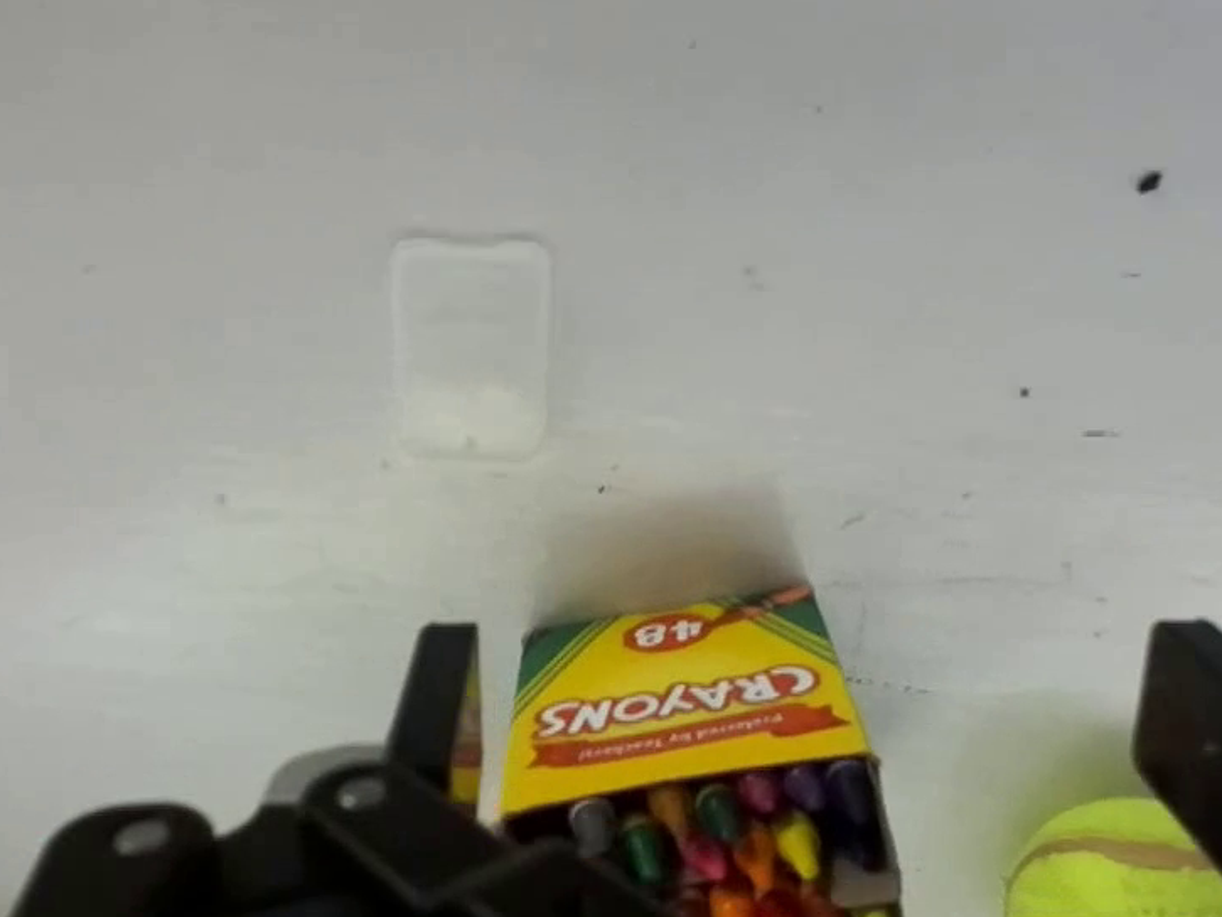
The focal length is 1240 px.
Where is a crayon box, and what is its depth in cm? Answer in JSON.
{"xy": [690, 757], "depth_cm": 23.2}
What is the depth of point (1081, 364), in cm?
28.3
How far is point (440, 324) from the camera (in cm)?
28.7
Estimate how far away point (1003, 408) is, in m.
0.288
